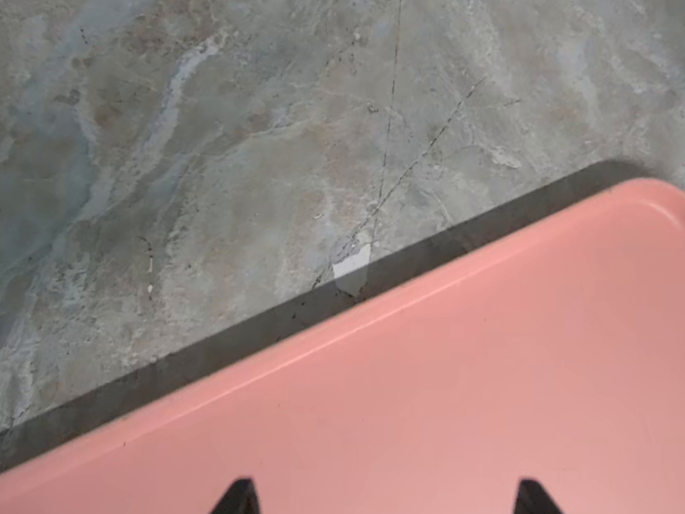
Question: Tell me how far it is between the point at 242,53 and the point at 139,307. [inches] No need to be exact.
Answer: 4 inches

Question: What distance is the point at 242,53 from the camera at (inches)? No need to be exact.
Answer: 9 inches

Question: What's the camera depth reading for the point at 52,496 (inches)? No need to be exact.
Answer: 9 inches

